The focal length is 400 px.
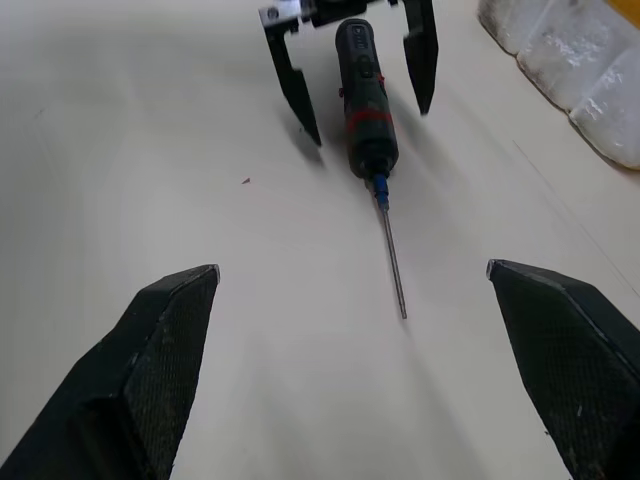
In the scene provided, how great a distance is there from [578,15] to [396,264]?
10.73 inches

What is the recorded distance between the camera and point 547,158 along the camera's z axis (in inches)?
13.21

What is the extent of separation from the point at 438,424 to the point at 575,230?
0.198 m

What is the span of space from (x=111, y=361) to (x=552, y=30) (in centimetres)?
43.0

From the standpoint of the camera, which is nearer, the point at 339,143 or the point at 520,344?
the point at 520,344

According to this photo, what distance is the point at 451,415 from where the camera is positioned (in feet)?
0.664

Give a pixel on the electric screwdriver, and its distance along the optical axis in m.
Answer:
[363, 94], 0.283 m

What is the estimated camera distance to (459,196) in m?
0.293

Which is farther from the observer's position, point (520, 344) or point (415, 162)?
point (415, 162)

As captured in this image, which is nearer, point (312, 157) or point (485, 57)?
point (312, 157)

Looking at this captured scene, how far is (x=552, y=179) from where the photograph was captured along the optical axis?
324 millimetres

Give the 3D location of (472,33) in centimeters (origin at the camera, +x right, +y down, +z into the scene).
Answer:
(16.7, -21.9, 41.2)

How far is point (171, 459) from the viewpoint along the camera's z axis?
0.072m

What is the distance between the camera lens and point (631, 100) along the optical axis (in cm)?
30.7

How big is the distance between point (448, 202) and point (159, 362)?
0.259 meters

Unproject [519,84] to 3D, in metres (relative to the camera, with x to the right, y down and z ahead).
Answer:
(0.201, -0.153, 0.381)

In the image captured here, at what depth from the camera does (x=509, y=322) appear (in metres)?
0.092

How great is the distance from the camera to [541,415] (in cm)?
7.8
